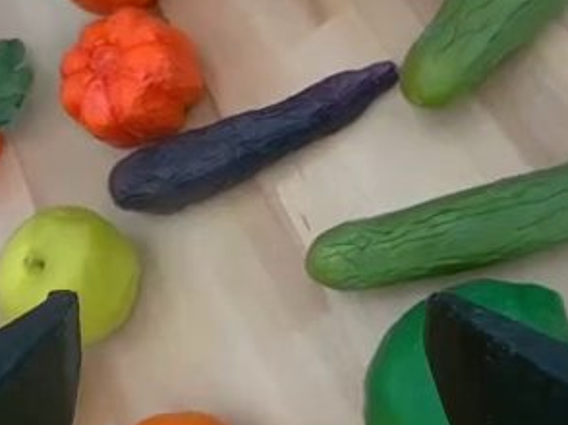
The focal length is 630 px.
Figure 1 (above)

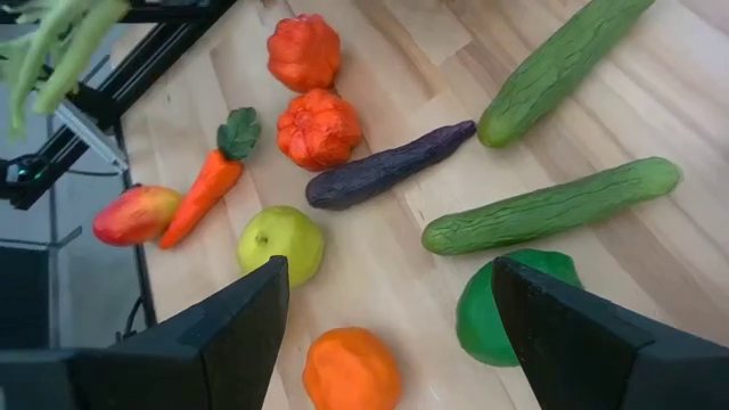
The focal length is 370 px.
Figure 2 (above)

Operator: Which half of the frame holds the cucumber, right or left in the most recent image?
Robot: right
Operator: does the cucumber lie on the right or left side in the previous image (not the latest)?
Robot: right
